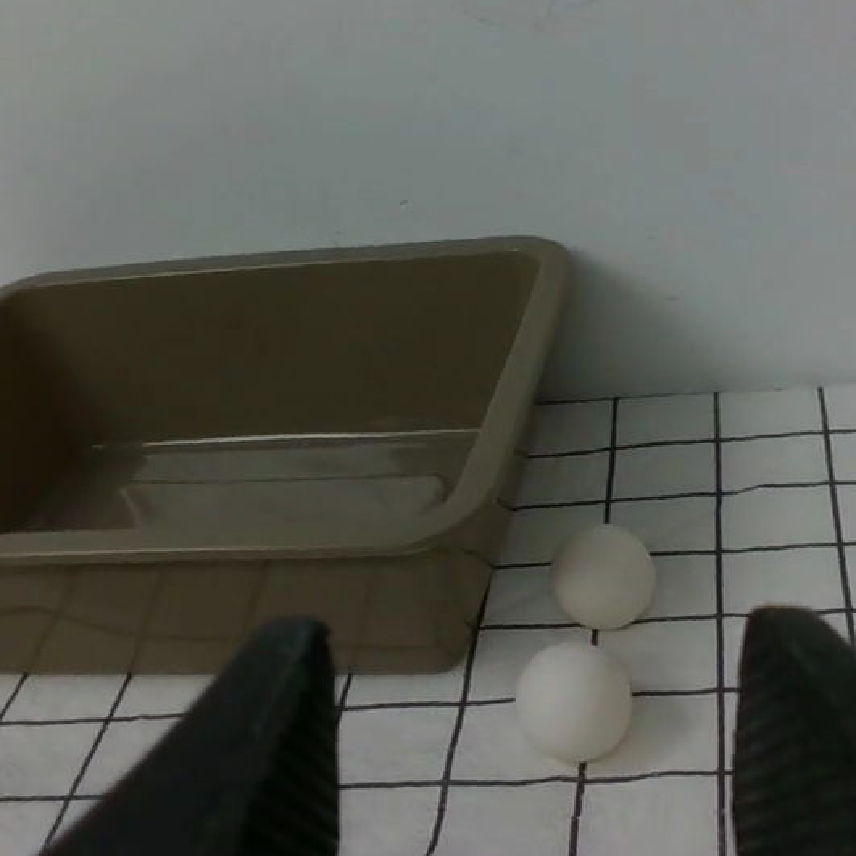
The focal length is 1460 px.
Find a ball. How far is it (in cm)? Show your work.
Position in the image: (569, 689)
Endpoints: (555, 645), (593, 758)
Apparent size = sqrt((593 - 555)^2 + (758 - 645)^2) = 119 px
True size: about 3.9 cm
Distance from the camera = focal length * true size / apparent size = 1460 * 3.9 / 119 = 47.8 cm
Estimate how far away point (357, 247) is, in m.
0.686
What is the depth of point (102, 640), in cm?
57.5
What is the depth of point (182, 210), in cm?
69.8
